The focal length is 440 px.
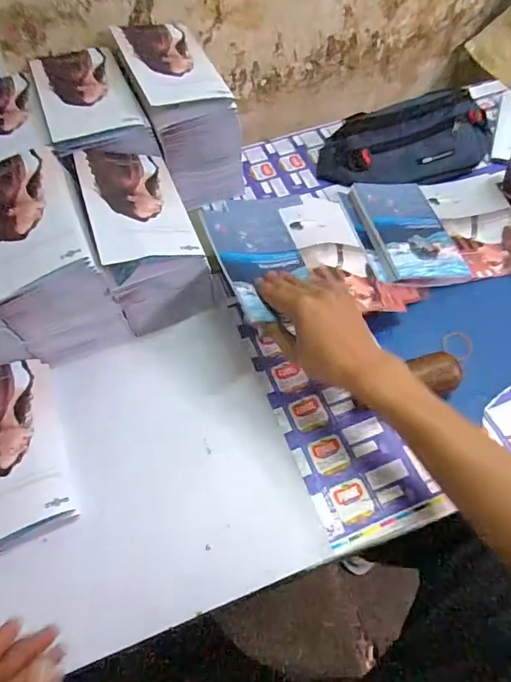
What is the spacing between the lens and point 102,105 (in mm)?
518

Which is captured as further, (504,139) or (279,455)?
(504,139)

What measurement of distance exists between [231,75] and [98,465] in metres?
0.609

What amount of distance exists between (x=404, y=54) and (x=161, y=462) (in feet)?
2.618

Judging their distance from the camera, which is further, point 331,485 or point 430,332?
point 430,332

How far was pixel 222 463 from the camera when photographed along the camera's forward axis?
1.465 ft

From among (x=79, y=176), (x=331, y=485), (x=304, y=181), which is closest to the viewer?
(x=331, y=485)

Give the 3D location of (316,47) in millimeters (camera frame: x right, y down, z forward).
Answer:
(98, -473, 704)

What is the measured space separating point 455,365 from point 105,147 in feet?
1.497

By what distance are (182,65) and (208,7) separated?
0.140 meters

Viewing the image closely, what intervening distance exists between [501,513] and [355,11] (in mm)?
743

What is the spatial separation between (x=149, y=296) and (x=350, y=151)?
1.236 feet

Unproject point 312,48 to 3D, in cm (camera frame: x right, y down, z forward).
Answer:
(9.2, -47.1, 70.2)

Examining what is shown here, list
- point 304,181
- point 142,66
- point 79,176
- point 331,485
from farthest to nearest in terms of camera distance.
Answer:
point 304,181, point 142,66, point 79,176, point 331,485

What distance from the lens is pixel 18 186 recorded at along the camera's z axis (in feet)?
1.492

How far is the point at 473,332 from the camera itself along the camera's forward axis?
1.666 ft

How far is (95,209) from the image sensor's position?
44.7cm

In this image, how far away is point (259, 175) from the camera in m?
0.673

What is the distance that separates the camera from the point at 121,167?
499 mm

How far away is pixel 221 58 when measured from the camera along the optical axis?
2.171ft

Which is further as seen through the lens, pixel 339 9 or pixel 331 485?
pixel 339 9

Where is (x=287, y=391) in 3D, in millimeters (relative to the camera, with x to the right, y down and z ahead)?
(35, 55, 480)

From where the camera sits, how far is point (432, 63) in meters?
0.809
